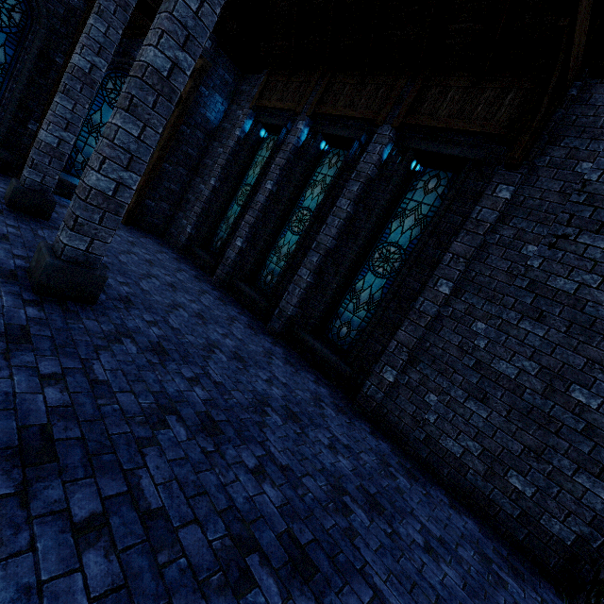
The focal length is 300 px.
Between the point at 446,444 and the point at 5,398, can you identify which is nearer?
the point at 5,398

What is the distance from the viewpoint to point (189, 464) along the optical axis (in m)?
2.67

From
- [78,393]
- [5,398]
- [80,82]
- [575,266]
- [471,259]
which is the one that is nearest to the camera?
[5,398]

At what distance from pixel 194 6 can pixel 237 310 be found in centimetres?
603

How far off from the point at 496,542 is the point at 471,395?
1972 mm

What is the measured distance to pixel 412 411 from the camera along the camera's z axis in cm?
550

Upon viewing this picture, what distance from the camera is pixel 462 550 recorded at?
3.63 metres

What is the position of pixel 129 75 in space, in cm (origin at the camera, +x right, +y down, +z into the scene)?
(-215, -283, 378)

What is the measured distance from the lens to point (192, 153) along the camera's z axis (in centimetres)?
1162

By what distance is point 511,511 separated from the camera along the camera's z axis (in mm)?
4438

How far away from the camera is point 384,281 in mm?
6848

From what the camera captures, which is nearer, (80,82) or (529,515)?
(529,515)

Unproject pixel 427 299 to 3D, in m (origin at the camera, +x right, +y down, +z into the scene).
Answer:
(2.39, -0.04, 5.72)

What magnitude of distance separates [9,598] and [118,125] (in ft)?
14.2

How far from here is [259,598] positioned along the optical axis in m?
1.98

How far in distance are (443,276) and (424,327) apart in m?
1.04

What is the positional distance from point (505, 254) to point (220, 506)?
558 cm

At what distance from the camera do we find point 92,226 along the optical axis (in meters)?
3.97

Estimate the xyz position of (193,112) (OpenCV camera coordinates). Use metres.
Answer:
(-3.94, -6.91, 11.02)

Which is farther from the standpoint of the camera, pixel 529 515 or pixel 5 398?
pixel 529 515

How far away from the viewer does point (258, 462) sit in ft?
10.4

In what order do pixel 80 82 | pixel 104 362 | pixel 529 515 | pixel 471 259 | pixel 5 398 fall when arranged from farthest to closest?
pixel 80 82 > pixel 471 259 > pixel 529 515 > pixel 104 362 > pixel 5 398

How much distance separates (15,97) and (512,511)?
13957mm
